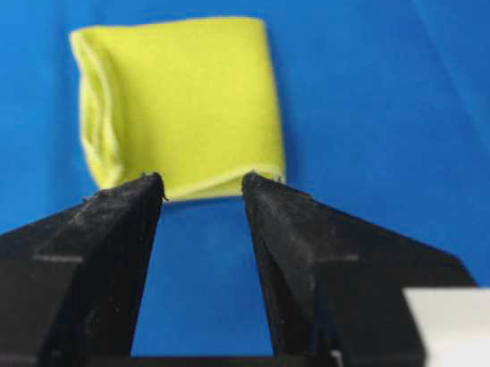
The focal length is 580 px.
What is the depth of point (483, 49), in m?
0.430
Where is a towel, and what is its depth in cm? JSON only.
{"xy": [183, 104], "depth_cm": 41.3}
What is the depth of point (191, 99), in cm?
41.5
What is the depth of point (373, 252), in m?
0.091
